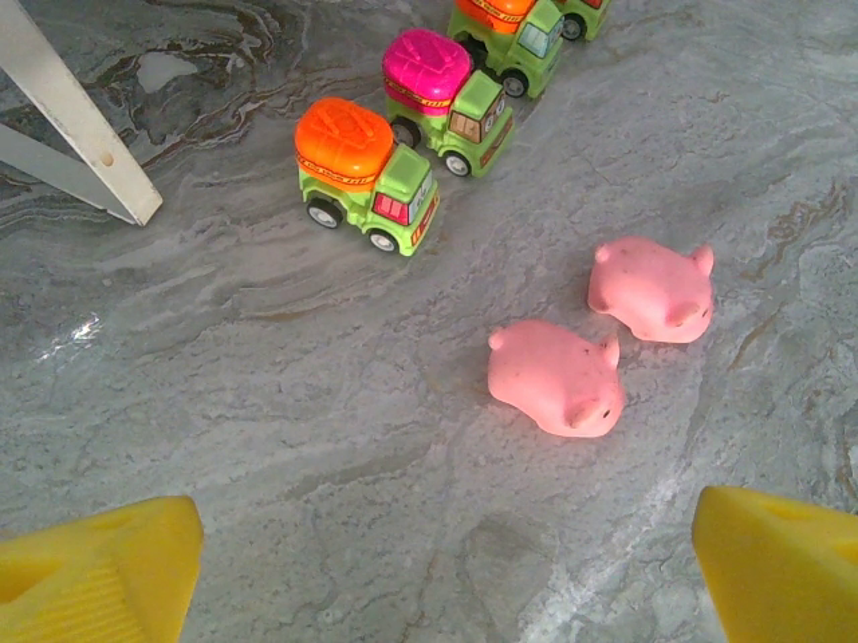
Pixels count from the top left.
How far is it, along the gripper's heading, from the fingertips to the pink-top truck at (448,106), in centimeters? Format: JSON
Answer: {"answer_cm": 13.2}
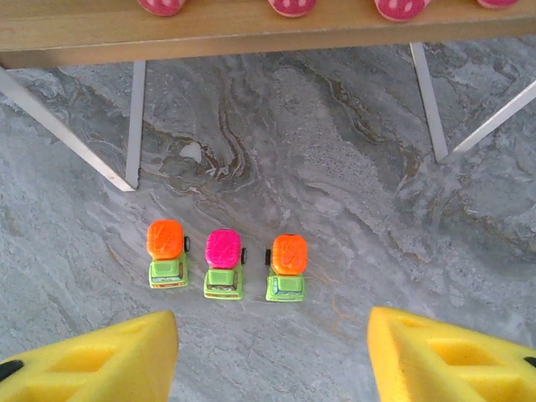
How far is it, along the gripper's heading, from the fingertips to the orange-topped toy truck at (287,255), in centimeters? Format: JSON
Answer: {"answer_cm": 12.8}
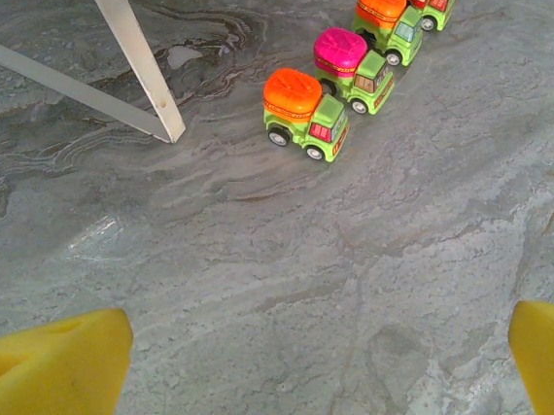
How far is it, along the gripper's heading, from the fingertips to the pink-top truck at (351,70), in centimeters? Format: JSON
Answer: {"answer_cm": 15.8}
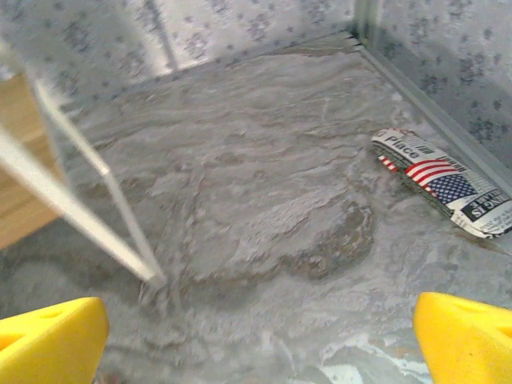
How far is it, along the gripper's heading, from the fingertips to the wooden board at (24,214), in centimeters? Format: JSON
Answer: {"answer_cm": 9.9}
